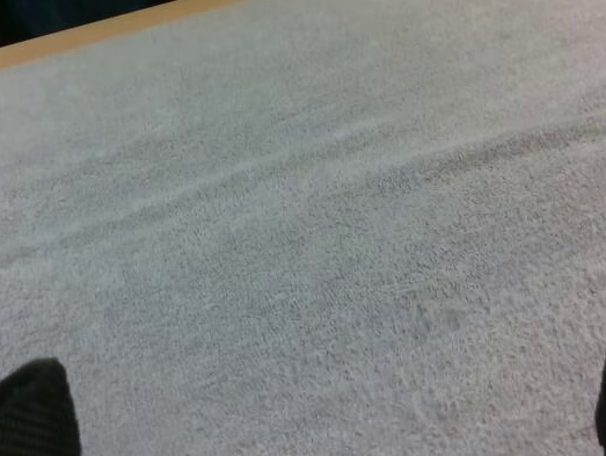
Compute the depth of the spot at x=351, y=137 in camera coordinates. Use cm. 51.1 centimeters
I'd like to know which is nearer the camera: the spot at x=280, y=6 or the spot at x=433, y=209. the spot at x=433, y=209
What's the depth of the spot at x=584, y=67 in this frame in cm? 55.4 centimeters
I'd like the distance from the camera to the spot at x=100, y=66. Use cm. 60.9 centimeters
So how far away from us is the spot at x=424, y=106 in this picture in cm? 53.3 centimeters
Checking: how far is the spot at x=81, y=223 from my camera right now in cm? 46.9 centimeters
